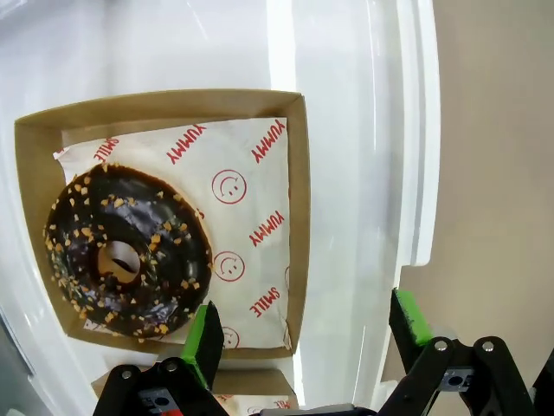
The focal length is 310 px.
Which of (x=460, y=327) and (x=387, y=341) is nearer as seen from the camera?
(x=387, y=341)

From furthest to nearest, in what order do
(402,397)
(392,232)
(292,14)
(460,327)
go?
(460,327) → (392,232) → (292,14) → (402,397)

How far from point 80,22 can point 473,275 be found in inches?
11.65

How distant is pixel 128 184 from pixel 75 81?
7.0cm

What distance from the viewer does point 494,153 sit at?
164 mm

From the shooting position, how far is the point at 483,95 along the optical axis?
0.153 metres

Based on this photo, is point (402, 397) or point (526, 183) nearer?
point (402, 397)

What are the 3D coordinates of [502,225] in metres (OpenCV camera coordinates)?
(0.161, 0.010, 0.181)

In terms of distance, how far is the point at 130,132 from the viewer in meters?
0.143

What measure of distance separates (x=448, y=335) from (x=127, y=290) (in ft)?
0.478

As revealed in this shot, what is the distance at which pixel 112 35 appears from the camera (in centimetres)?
12.8

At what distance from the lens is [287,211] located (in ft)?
0.531

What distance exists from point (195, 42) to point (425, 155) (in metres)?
0.123

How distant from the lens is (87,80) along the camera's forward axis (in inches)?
5.28

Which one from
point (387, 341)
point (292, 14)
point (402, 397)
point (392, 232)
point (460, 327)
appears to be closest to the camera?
point (402, 397)

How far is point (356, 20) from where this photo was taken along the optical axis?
0.434 feet

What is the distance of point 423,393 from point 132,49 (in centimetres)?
18.3

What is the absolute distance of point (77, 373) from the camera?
0.195 m

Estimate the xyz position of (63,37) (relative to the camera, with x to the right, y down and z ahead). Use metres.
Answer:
(-0.116, -0.095, 0.124)

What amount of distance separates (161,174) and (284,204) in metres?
0.065

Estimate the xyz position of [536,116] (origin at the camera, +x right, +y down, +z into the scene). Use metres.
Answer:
(0.183, -0.067, 0.157)

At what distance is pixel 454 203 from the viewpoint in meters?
0.173

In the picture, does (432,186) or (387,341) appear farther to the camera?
(387,341)
